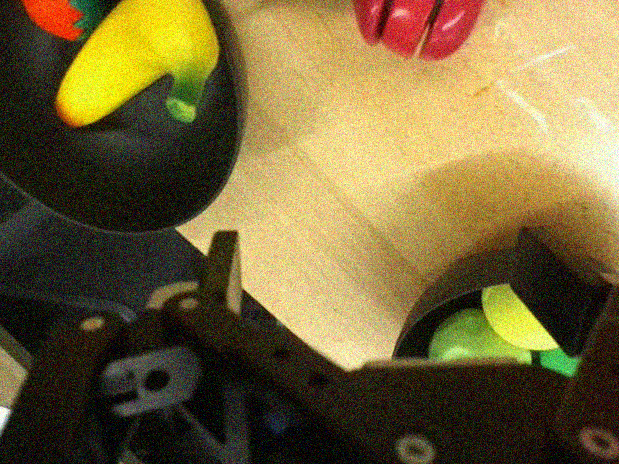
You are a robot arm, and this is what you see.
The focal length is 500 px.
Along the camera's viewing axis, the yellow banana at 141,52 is 263 millimetres out.
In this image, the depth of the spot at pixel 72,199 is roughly 311 millimetres.
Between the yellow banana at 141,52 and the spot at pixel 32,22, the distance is 95 millimetres.
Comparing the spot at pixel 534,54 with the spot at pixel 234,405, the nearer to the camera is the spot at pixel 234,405.
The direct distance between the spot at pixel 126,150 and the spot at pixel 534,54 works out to 255 millimetres.
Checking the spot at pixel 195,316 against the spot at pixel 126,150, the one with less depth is the spot at pixel 195,316.
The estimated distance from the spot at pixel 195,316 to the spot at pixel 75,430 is 31 millimetres.
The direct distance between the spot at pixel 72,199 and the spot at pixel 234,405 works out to 261 millimetres.
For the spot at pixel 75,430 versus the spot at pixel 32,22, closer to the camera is the spot at pixel 75,430.
